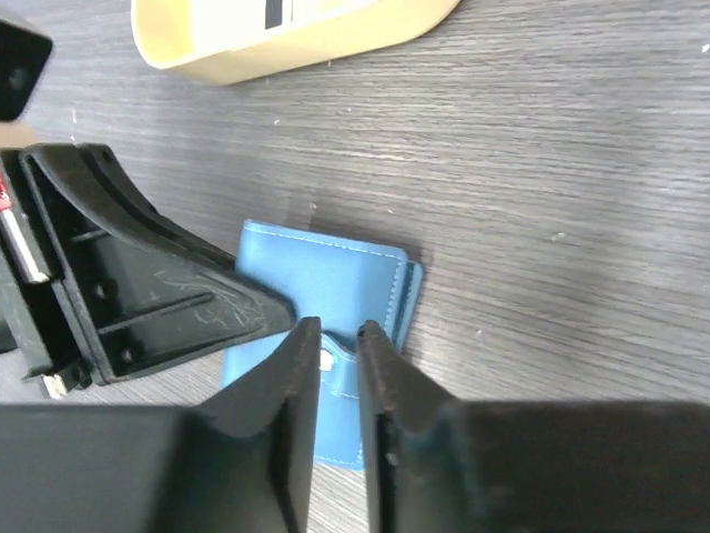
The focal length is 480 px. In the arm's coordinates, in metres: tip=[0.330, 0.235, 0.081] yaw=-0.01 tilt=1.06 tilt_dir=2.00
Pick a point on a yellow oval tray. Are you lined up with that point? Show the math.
Yellow oval tray: pixel (303, 50)
Spot straight below the gripper: (435, 320)
Error right in the image ≈ -0.050 m
Error up in the image ≈ 0.121 m
Image right, in the arm's axes = (cos(yaw), sin(yaw)) = (cos(-0.01), sin(-0.01)) = (1.000, -0.010)
Image up, in the arm's axes = (-sin(yaw), cos(yaw)) = (0.010, 1.000)
Move = error right × image right + error up × image up = -0.050 × (1.000, -0.010) + 0.121 × (0.010, 1.000) = (-0.049, 0.121) m
Target = tip + move = (0.330, 0.235) + (-0.049, 0.121) = (0.281, 0.356) m
Distance to move = √((-0.049)² + 0.121²) = 0.131 m
Lined up (within 0.02 m)? 0.131 ≥ 0.02, so no
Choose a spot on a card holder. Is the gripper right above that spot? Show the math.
Card holder: pixel (342, 279)
Spot straight below the gripper: (435, 320)
Error right in the image ≈ -0.029 m
Error up in the image ≈ 0.018 m
Image right, in the arm's axes = (cos(yaw), sin(yaw)) = (cos(-0.01), sin(-0.01)) = (1.000, -0.010)
Image up, in the arm's axes = (-sin(yaw), cos(yaw)) = (0.010, 1.000)
Move = error right × image right + error up × image up = -0.029 × (1.000, -0.010) + 0.018 × (0.010, 1.000) = (-0.029, 0.018) m
Target = tip + move = (0.330, 0.235) + (-0.029, 0.018) = (0.301, 0.253) m
Distance to move = √((-0.029)² + 0.018²) = 0.034 m
Lined up (within 0.02 m)? 0.034 ≥ 0.02, so no
